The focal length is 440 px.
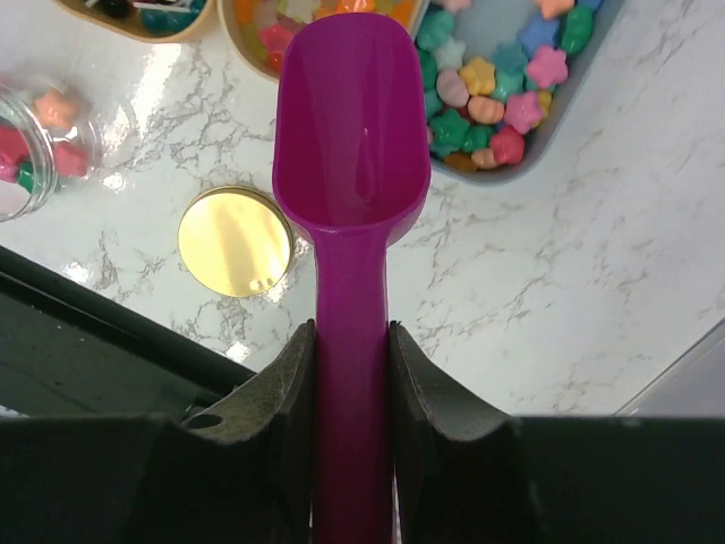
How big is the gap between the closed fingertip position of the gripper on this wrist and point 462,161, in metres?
0.18

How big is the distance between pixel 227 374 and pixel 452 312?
206mm

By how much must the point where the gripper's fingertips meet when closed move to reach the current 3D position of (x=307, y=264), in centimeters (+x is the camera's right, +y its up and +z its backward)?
(-3.9, 2.7, -19.4)

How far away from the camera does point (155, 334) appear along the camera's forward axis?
37.3cm

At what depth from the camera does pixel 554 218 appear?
1.080ft

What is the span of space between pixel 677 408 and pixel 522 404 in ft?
0.52

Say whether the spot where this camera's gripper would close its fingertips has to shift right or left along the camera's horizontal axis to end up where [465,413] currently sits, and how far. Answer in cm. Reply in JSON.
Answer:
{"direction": "right", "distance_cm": 2.0}

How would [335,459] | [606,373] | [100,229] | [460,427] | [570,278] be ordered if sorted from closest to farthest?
[460,427]
[335,459]
[100,229]
[570,278]
[606,373]

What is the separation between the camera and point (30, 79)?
10.99 inches

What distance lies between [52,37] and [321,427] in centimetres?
30.5

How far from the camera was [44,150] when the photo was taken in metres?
0.27

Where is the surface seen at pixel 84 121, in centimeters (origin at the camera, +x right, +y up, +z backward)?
(-18.5, 10.1, -29.3)

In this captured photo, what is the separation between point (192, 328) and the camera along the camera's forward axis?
366mm

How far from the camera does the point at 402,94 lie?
125 mm

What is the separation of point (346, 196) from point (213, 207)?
21.8cm

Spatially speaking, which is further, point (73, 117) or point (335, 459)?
point (73, 117)

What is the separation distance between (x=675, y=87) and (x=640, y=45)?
0.128 ft

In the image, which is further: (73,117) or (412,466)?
(73,117)

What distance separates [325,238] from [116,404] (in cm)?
37.2

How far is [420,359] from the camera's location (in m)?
0.11

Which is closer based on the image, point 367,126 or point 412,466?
point 412,466

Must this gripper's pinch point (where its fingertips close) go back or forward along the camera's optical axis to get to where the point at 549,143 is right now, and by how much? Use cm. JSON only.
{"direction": "forward", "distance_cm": 11.3}

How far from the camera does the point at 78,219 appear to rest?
32.4cm

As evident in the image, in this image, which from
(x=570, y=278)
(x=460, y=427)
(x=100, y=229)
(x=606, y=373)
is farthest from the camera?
(x=606, y=373)

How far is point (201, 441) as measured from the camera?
41mm

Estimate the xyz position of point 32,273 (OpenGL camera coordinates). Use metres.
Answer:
(-0.259, 0.000, -0.346)

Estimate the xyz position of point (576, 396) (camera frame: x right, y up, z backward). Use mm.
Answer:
(198, -113, -404)
